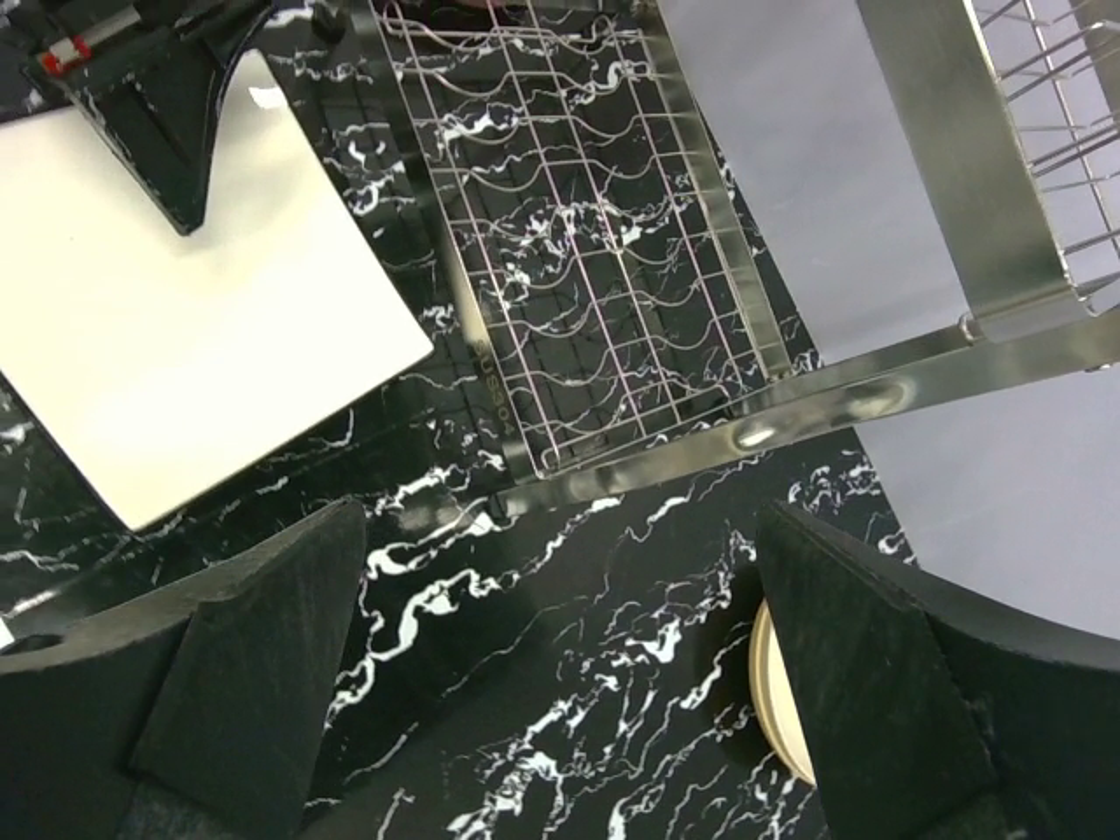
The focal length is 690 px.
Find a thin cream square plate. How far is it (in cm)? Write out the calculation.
Location: (168, 354)
Edges: (71, 110), (270, 450)
Size in the image = √((270 - 71)² + (450 - 110)²) = 394 px
Real size ≈ 21.5 cm
Distance = focal length · real size / size in the image = 690 · 21.5 / 394 = 37.7 cm
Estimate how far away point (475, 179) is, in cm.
55.0
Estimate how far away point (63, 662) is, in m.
0.065
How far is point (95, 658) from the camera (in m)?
0.067
